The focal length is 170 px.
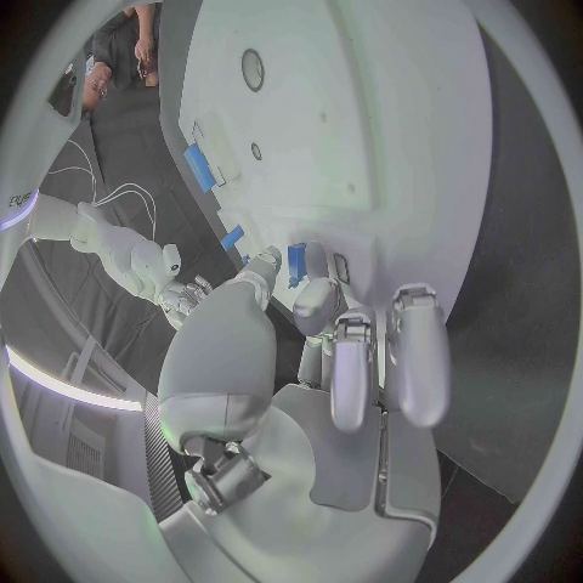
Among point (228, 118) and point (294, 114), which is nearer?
point (294, 114)

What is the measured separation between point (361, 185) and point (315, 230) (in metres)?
0.054

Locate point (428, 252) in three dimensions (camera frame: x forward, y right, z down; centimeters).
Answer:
(6.5, 6.8, -1.7)

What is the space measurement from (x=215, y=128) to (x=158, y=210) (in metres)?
0.963

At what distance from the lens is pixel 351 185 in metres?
0.074

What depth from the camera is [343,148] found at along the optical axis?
6.4 centimetres

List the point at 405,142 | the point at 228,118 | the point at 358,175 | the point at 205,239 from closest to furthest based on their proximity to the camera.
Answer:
the point at 405,142 → the point at 358,175 → the point at 228,118 → the point at 205,239

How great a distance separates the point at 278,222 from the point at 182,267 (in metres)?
1.027

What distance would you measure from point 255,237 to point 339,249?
15.8 cm

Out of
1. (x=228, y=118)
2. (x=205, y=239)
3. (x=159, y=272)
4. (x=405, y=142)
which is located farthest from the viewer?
(x=205, y=239)

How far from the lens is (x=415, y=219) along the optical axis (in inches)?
2.46

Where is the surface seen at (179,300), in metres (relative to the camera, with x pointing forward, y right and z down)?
(0.282, -0.227, 0.012)

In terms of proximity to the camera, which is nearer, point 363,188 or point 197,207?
point 363,188

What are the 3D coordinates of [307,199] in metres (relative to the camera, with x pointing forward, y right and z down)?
(0.106, 0.010, -0.051)

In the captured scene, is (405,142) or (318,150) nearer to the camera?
(405,142)

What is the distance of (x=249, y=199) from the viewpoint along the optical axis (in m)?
0.191

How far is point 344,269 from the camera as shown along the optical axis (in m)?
0.119

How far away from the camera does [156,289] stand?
0.931 ft

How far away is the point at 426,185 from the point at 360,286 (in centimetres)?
7.4

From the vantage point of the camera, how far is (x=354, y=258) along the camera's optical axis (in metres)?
0.105

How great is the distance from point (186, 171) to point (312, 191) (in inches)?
21.11

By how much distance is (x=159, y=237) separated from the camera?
0.783m

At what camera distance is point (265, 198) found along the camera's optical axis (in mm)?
158
